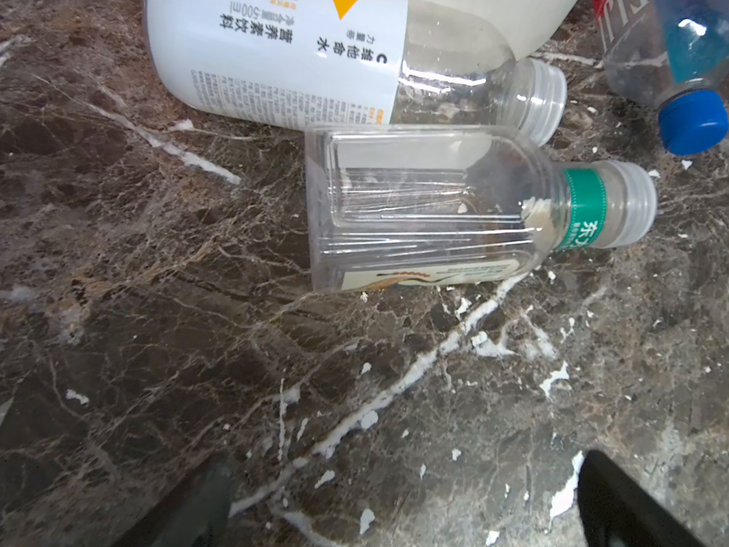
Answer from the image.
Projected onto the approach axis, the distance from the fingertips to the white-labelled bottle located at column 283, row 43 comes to 11.2 cm.
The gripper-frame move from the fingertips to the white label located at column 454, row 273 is 2.4 cm right, 0.5 cm up and 8.1 cm forward.
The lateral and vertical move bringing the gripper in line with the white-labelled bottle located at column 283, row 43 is 4.5 cm left and 8.6 cm up.
